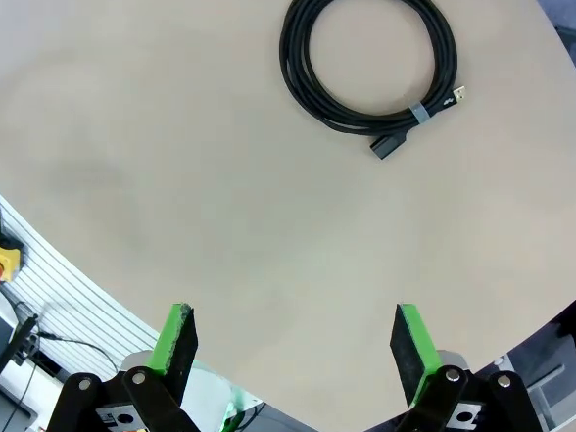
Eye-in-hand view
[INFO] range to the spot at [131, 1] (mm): 265
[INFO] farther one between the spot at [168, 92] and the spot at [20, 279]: spot at [20, 279]
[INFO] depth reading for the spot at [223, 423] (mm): 694
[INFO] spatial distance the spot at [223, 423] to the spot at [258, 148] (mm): 657
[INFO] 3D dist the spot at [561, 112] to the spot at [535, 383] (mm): 2075
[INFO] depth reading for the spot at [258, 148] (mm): 326
